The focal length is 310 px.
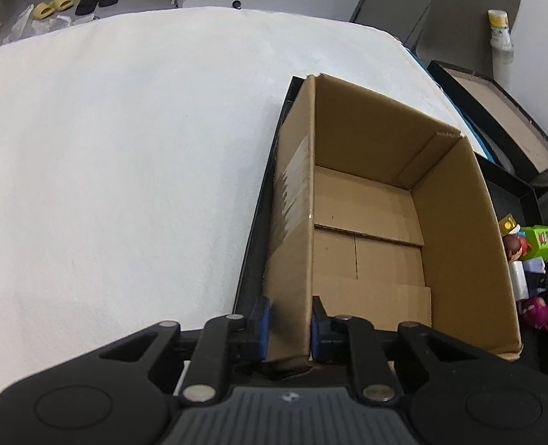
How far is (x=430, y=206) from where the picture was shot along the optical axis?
0.260 metres

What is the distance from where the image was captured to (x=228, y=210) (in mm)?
254

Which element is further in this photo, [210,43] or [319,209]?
[210,43]

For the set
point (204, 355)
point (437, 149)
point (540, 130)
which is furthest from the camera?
point (540, 130)

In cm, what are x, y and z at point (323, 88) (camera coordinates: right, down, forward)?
(3.6, -10.2, 21.5)

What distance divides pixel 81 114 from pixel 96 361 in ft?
0.997

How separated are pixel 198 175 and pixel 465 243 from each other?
23.3 centimetres

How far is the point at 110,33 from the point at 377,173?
17.13 inches

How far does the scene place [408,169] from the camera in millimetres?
270

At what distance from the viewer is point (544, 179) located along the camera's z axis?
1.761 ft

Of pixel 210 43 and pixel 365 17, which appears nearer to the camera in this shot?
pixel 210 43

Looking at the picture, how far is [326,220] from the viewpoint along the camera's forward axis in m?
0.247

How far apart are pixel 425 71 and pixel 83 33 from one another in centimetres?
65.0

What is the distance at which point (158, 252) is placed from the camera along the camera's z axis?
0.220 m

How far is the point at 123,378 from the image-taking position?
0.195ft

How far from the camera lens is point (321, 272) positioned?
0.226 meters

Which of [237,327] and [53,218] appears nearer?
[237,327]

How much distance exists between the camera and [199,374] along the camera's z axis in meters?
0.067

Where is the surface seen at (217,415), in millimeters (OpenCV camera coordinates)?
(-12, 38, 52)

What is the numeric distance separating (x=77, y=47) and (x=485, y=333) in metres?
0.577

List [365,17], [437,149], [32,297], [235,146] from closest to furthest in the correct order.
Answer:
[32,297], [437,149], [235,146], [365,17]

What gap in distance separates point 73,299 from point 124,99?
221 mm

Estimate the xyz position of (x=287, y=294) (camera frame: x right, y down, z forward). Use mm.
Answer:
(6, 35, 146)
